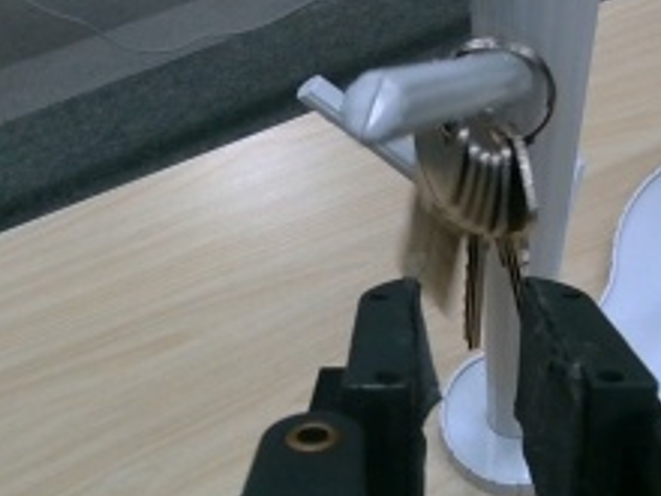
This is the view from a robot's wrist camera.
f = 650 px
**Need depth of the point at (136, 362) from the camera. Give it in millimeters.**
around 318 mm

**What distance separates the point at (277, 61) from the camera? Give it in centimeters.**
around 145.7 cm

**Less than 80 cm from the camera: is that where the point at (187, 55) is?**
no

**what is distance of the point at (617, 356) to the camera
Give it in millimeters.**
around 77 mm

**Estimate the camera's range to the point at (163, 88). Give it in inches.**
around 58.2 in

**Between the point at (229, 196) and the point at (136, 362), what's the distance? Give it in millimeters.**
around 102 mm

